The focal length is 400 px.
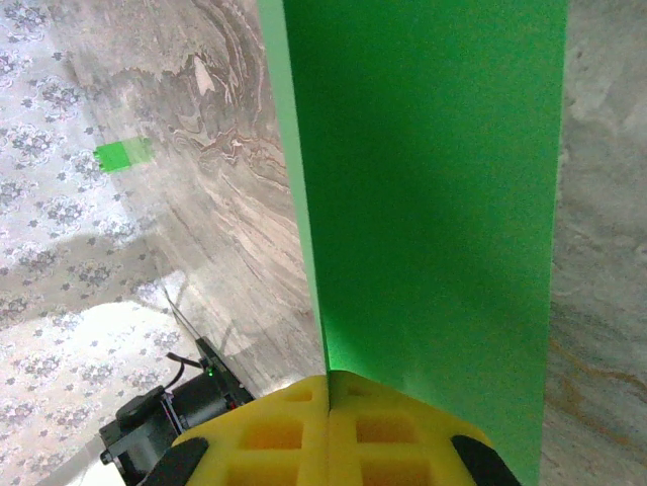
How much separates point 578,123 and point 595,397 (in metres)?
0.06

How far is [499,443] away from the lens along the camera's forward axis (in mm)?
107

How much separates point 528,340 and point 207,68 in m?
0.17

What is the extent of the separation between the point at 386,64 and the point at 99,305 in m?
0.76

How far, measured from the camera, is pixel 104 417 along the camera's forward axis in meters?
0.74

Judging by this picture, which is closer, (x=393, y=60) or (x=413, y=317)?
(x=393, y=60)

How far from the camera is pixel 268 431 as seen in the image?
72mm

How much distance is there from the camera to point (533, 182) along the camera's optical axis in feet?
0.25

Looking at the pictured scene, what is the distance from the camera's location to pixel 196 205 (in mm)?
299

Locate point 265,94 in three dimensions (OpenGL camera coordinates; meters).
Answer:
(-0.022, 0.056, -0.148)

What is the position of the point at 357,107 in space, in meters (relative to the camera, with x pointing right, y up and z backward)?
(0.007, 0.030, -0.088)

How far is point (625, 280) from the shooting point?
70mm

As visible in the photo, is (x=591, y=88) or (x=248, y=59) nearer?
(x=591, y=88)

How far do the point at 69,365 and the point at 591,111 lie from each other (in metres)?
0.83

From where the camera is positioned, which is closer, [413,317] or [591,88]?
[591,88]

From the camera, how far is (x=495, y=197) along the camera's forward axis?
0.08 m

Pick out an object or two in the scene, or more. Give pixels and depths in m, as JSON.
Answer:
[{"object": "block", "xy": [123, 156], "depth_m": 0.485}, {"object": "sheet", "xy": [426, 182], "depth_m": 0.087}]

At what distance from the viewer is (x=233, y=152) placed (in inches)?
7.78
